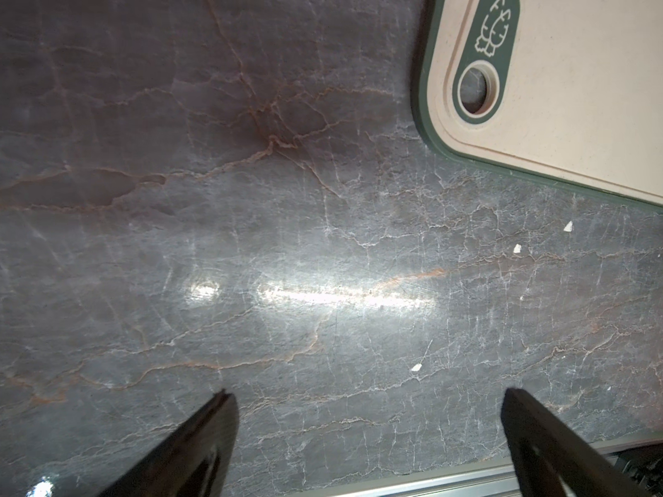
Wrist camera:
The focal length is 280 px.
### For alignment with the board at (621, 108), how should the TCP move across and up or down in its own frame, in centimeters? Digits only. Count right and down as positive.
[17.3, -8.1]

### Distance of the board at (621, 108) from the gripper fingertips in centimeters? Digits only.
24.2

